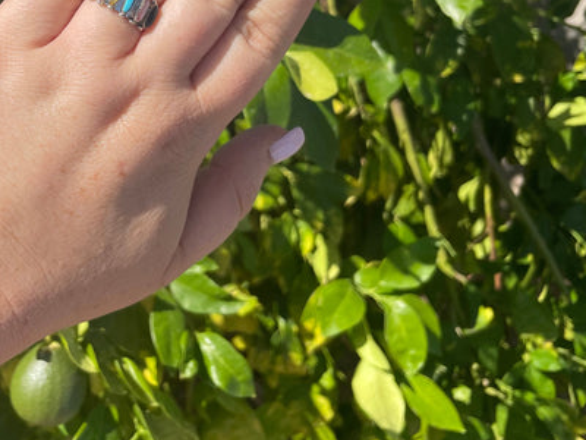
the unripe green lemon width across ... 5.1 centimeters
